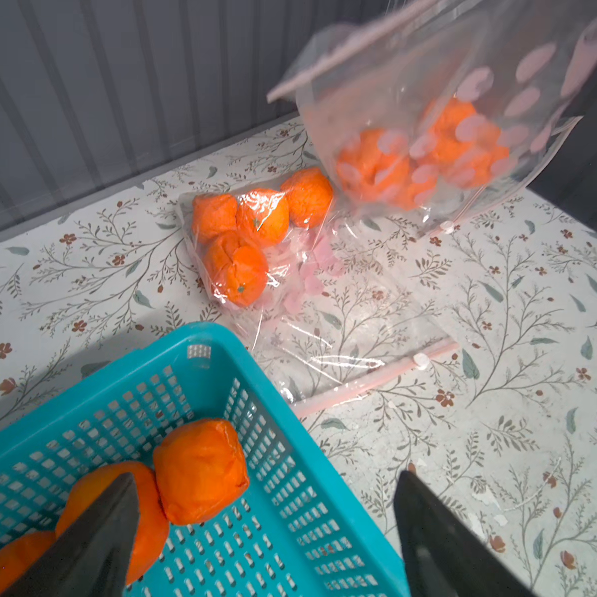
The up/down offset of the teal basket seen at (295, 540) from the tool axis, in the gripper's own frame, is 18.7 centimeters down.
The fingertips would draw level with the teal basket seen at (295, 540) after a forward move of 9.1 centimeters.
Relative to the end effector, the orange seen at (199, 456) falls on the left.
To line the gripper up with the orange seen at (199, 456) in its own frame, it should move 4.6 centimeters left and 11.4 centimeters down.
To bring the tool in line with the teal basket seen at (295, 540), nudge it right.
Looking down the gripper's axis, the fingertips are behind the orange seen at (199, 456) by 10.3 centimeters.
